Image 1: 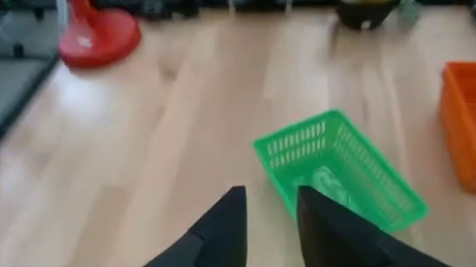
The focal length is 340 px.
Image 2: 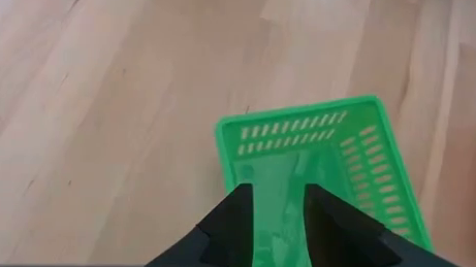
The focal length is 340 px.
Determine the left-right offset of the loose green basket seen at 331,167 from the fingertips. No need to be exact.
Right: 60 mm

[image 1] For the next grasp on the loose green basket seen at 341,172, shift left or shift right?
Right

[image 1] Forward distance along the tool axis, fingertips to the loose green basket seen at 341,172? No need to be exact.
265 mm

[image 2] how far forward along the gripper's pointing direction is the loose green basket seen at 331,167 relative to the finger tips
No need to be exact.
143 mm

